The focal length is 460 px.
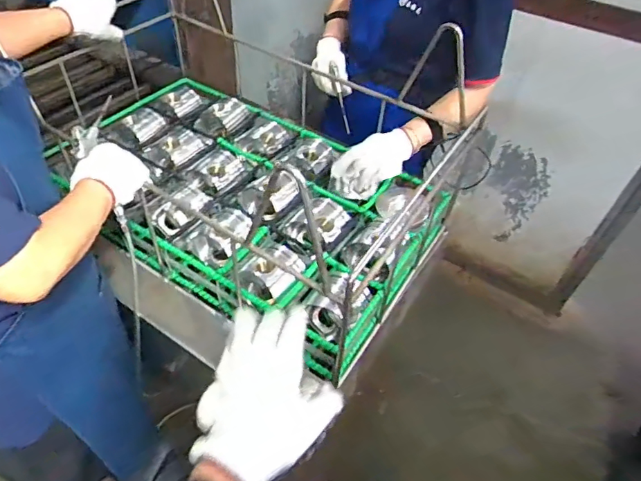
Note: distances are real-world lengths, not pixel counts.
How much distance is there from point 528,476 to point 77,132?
153.8 centimetres

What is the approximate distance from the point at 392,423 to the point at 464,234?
771mm

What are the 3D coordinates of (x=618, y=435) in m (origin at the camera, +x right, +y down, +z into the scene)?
(0.864, 0.566, 1.327)

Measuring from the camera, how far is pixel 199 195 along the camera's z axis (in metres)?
0.95

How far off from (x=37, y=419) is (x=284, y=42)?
1433 millimetres

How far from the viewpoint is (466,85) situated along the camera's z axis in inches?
33.86

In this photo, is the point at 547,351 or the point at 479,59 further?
the point at 547,351

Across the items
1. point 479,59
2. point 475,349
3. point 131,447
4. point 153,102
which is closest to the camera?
point 131,447

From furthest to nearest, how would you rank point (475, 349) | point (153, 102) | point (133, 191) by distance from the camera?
1. point (475, 349)
2. point (153, 102)
3. point (133, 191)

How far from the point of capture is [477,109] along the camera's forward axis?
2.826ft

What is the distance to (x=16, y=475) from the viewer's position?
716 millimetres

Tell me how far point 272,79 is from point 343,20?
76.4 cm

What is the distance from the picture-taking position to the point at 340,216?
94.0 cm

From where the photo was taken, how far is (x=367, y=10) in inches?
41.13

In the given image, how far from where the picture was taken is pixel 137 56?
1407 mm

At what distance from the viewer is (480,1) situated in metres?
0.88

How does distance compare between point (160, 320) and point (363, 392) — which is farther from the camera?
point (363, 392)

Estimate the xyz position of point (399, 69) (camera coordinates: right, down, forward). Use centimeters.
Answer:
(16.9, -36.4, 98.5)

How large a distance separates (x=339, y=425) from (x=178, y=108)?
3.505 ft

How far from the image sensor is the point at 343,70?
110.3 cm

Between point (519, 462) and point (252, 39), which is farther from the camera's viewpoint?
point (252, 39)

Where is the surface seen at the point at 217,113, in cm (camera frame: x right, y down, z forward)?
(-25.9, -31.7, 115.9)

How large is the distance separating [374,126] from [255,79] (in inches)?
40.62
